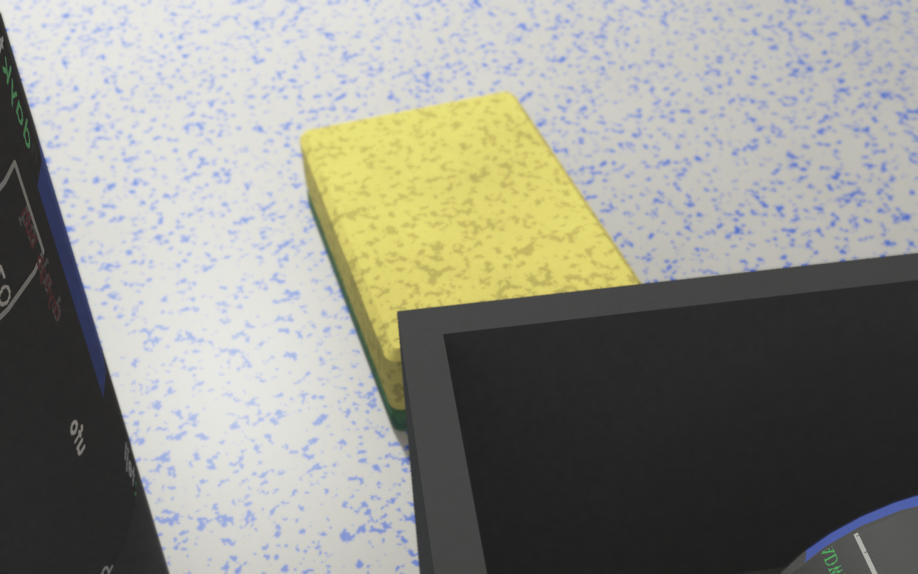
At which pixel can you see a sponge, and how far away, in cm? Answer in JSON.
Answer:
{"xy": [447, 219], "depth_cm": 29.5}

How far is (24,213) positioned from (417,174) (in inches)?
6.10

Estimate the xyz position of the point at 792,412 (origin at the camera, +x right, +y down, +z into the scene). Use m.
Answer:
(0.058, 0.022, 0.212)

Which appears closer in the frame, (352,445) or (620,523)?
(620,523)

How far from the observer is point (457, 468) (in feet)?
0.552

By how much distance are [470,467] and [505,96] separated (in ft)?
0.498

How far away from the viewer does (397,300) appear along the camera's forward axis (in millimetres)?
273

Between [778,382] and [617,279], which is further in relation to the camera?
[617,279]

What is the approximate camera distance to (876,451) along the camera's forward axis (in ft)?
0.727

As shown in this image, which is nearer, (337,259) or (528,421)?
(528,421)

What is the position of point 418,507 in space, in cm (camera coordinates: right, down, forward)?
(-0.6, 3.5, 19.4)

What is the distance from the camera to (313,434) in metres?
0.276

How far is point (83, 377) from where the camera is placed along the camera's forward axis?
0.185m

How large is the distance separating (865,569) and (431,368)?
0.219ft

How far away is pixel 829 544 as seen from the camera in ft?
0.561

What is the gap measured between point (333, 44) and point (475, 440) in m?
0.237

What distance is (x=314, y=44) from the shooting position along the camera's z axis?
0.412 meters

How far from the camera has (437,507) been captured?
0.536 ft
